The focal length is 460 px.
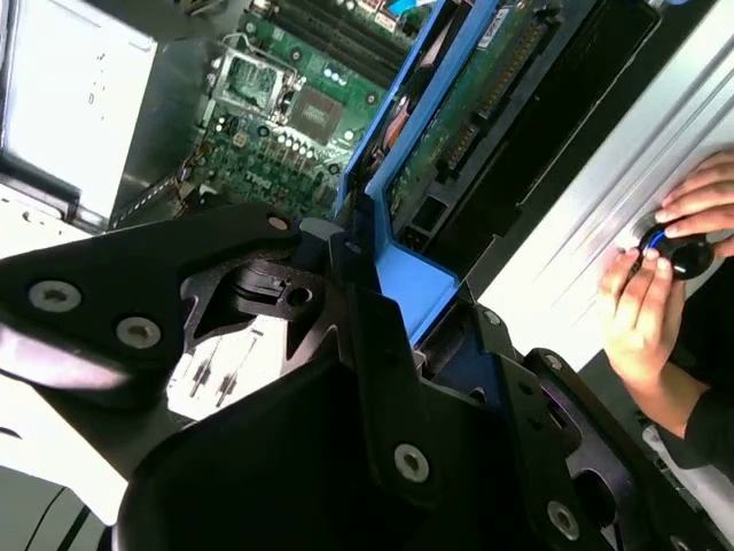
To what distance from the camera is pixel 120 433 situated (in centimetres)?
6.4

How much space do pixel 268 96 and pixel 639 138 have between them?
0.355m

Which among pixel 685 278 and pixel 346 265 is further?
pixel 685 278

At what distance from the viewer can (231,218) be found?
102 millimetres

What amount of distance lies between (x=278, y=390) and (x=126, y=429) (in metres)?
0.023

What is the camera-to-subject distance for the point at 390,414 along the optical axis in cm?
7.2

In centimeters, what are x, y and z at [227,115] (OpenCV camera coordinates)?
(-12.8, -14.6, 41.8)

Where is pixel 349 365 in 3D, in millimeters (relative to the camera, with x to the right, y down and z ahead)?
(-3, 17, 82)

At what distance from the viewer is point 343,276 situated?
10.6 cm

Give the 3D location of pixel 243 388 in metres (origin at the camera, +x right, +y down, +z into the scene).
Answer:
(-0.165, 0.156, 0.612)

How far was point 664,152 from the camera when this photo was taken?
1.445ft

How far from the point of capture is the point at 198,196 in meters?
0.390

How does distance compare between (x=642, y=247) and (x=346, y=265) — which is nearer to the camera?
(x=346, y=265)

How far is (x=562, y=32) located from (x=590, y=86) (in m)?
0.015

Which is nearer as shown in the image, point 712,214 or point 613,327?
point 712,214

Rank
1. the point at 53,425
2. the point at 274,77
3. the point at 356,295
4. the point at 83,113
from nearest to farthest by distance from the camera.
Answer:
the point at 53,425, the point at 356,295, the point at 83,113, the point at 274,77

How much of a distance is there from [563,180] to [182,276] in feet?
0.853

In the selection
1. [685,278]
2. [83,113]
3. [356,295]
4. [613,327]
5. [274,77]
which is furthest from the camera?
[613,327]

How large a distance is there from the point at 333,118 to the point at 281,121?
0.048 m

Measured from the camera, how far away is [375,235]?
0.459 ft

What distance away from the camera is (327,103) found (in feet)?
1.346

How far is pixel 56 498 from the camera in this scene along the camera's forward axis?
1.217 metres
